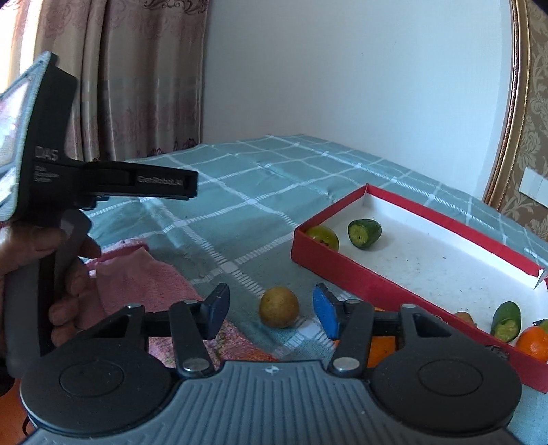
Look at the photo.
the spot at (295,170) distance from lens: 459 mm
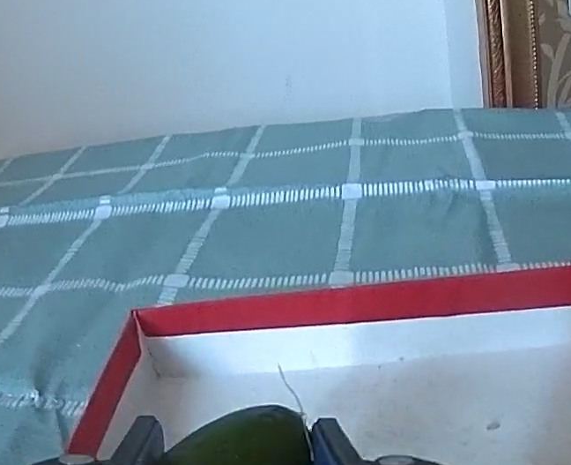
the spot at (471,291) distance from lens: 259 mm
